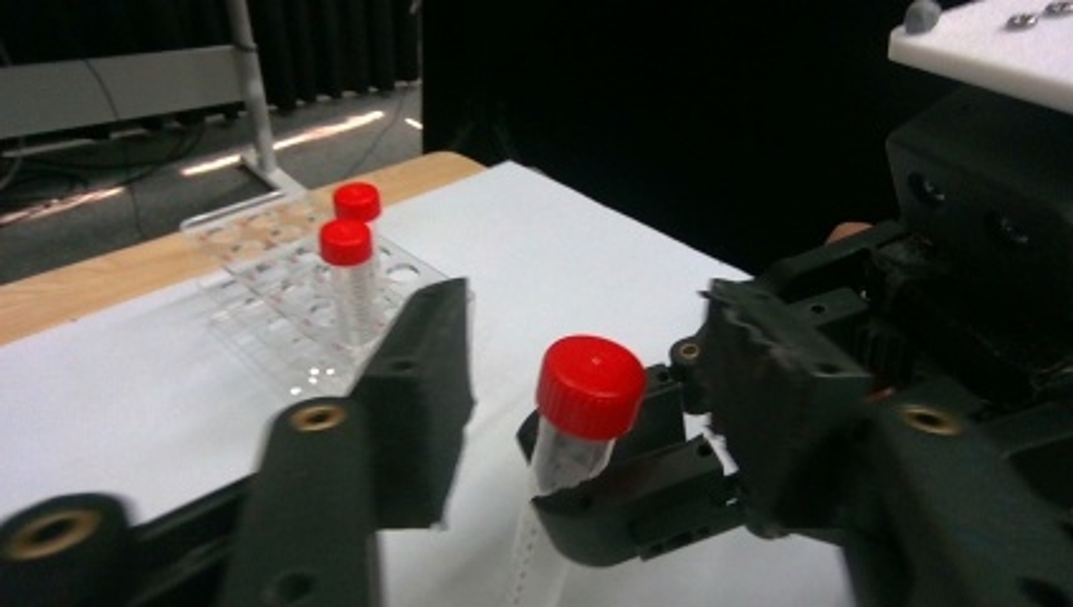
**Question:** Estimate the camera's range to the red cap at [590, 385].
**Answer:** Roughly 10.3 cm

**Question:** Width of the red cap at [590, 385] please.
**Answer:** Roughly 1.9 cm

